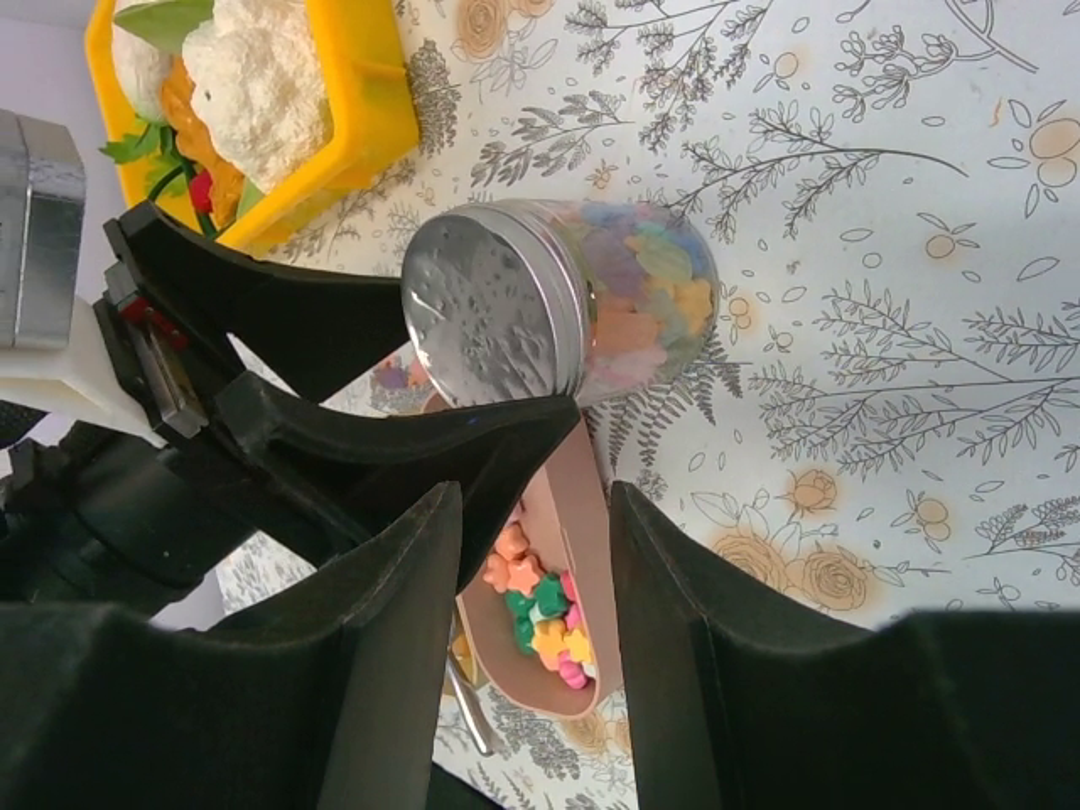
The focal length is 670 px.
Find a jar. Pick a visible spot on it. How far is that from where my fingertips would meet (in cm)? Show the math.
Where the fingertips would meet: at (534, 498), depth ~ 14.9 cm
Jar: at (534, 296), depth ~ 21.9 cm
Forward = object depth - fingertip depth = 21.9 - 14.9 = 7.0 cm
Right of the fingertips ~ -0.1 cm
Down from the fingertips ~ -5.7 cm
Total distance = sqrt(forward**2 + right**2 + down**2) = sqrt(7.0**2 + (-0.1)**2 + (-5.7)**2) = 9.0 cm
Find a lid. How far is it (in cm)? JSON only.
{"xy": [490, 304], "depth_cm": 23.5}
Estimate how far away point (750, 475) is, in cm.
29.6
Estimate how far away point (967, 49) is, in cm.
21.1
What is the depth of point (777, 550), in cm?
29.5
